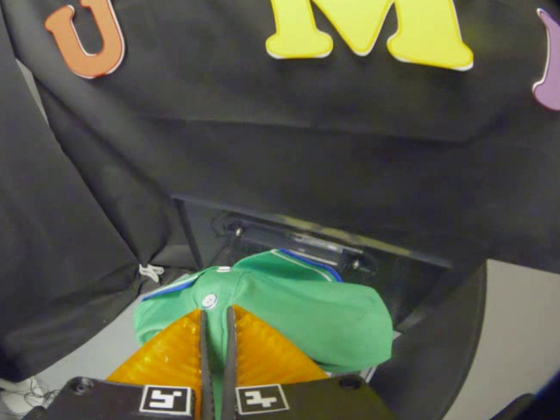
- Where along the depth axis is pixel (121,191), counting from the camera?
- 964 mm
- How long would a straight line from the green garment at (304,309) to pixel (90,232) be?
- 1093 mm
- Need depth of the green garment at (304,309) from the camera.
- 141 mm
